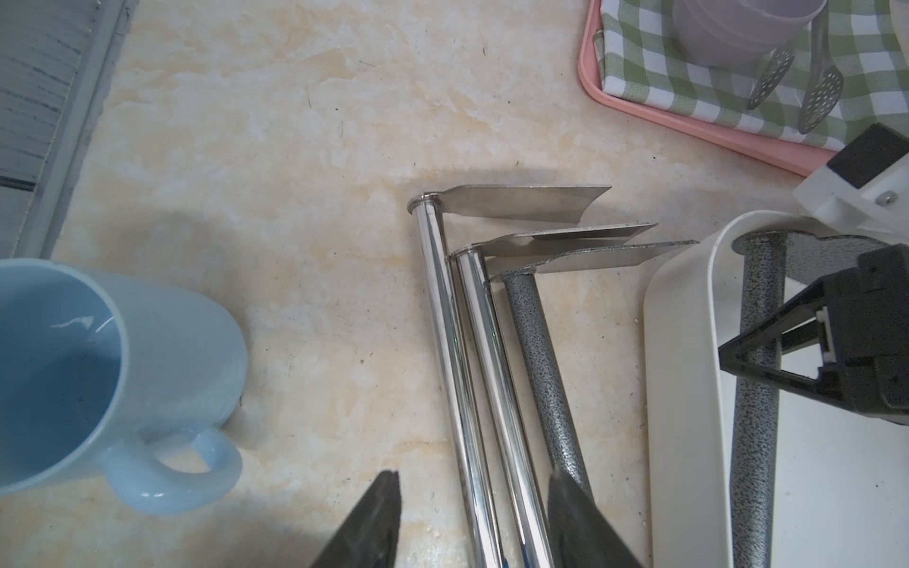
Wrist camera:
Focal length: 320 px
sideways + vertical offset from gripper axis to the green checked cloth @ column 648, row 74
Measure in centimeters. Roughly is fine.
It's 17 cm to the right and 12 cm up.
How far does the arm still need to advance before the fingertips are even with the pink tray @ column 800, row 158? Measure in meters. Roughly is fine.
Roughly 0.26 m.
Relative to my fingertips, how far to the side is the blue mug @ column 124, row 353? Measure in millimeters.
142 mm to the left.
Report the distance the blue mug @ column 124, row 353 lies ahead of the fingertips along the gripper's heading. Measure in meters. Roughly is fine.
The blue mug @ column 124, row 353 is 0.05 m ahead.
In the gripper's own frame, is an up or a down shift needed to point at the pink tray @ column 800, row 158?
In the tool frame, pointing straight at the pink tray @ column 800, row 158 requires the gripper to move up.
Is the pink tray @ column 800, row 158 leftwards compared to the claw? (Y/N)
N.
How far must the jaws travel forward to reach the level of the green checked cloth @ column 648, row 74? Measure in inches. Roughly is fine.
I'd say 11 in.
